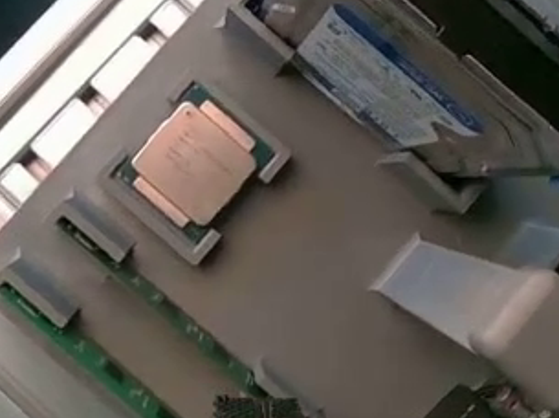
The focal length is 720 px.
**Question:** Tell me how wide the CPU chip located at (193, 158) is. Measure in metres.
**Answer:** 0.049 metres

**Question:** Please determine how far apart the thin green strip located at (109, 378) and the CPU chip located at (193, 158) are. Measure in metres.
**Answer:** 0.097 metres

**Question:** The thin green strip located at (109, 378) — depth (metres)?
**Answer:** 0.297 metres

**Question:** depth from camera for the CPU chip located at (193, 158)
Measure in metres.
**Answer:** 0.309 metres

